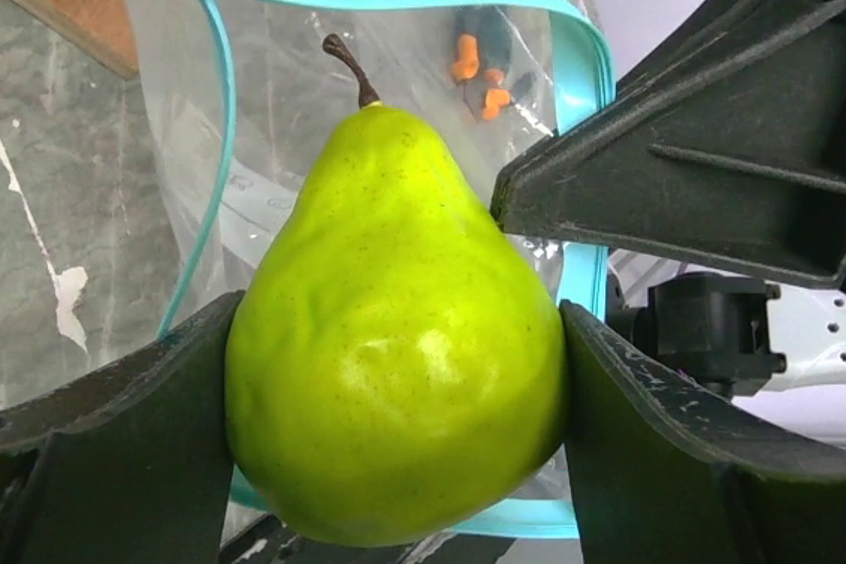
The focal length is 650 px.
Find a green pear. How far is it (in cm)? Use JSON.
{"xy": [395, 353], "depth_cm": 10.2}
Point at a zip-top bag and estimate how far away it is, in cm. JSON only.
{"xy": [268, 97], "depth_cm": 34.0}
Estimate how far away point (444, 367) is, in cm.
10.3
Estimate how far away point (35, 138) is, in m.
0.251
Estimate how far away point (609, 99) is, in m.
0.141
